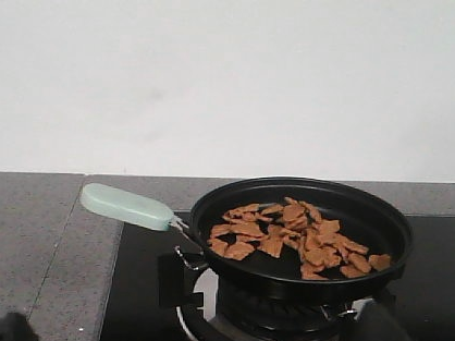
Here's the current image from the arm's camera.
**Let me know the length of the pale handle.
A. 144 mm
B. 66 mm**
B. 66 mm

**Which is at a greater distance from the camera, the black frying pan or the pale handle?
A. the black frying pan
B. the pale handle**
A. the black frying pan

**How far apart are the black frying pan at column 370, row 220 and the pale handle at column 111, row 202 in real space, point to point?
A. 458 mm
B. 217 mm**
B. 217 mm

